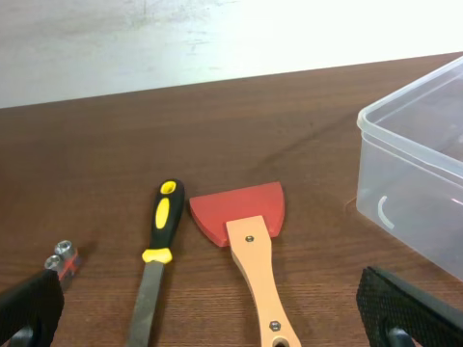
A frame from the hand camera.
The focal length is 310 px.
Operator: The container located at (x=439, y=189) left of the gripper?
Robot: no
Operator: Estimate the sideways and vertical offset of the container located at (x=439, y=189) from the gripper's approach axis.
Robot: right 15 centimeters / down 3 centimeters
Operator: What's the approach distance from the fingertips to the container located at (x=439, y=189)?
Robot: approximately 11 centimeters
